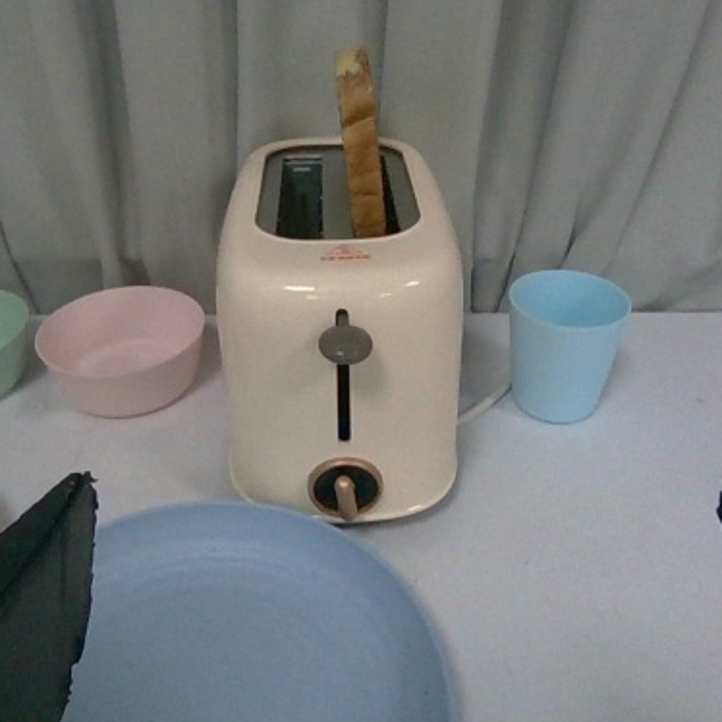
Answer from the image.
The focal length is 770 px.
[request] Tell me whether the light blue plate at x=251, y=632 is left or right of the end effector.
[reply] Relative to the gripper, the light blue plate at x=251, y=632 is on the left.
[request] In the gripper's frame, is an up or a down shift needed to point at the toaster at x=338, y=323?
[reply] In gripper coordinates, the vertical direction toward the toaster at x=338, y=323 is down.
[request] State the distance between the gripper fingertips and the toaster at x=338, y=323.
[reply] The toaster at x=338, y=323 lies roughly 10.3 inches from the fingertips.
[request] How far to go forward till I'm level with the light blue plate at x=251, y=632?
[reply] The forward distance from the fingertips along the approach axis to the light blue plate at x=251, y=632 is 6.7 inches.
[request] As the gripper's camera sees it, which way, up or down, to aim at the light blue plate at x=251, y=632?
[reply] The gripper, to aim squarely at the light blue plate at x=251, y=632, must move in the image down.
